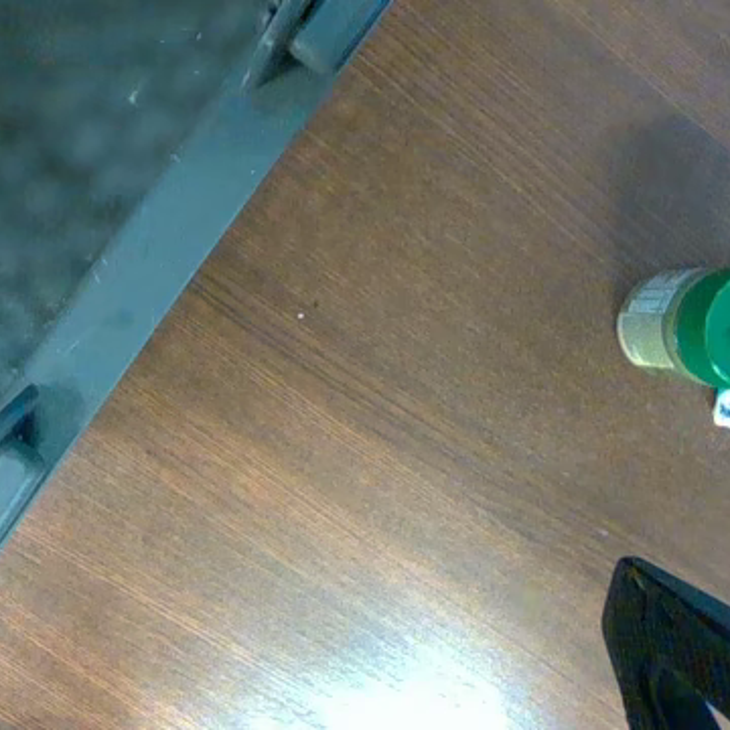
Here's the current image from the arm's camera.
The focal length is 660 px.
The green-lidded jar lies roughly 0.335 m from the fingertips.
